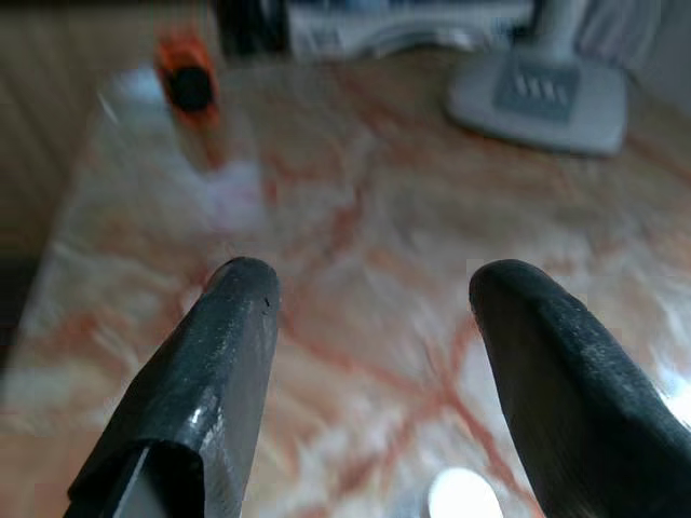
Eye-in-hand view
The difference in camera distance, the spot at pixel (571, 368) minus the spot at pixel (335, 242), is -36.2 centimeters.
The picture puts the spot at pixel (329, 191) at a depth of 47.7 centimeters.
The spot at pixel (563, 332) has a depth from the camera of 6.8 centimeters.
